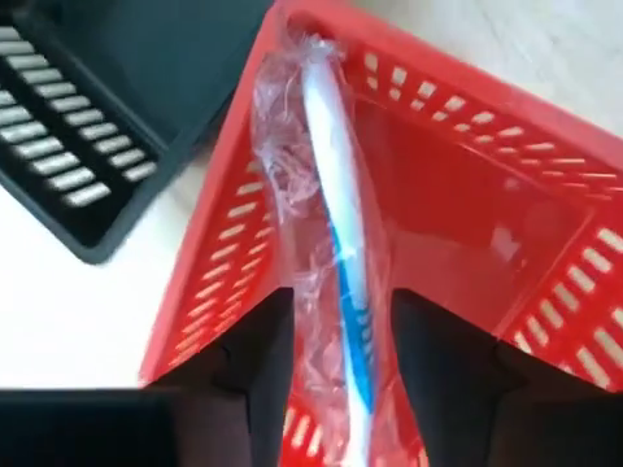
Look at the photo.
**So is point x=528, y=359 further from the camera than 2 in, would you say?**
yes

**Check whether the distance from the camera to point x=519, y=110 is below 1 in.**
no

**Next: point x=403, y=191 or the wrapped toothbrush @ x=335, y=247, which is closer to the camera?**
the wrapped toothbrush @ x=335, y=247

